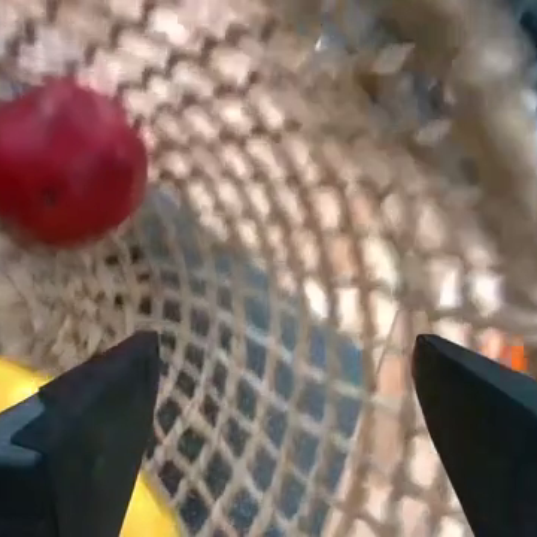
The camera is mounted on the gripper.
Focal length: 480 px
To line up with the dark red round fruit @ <60, 163>, the gripper must shift left.
The up/down move of the end effector in its own frame that lines it up with the dark red round fruit @ <60, 163> is 0.029 m up.
Ignoring sideways offset, the dark red round fruit @ <60, 163> is ahead of the fingertips along the gripper's axis by 0.114 m.
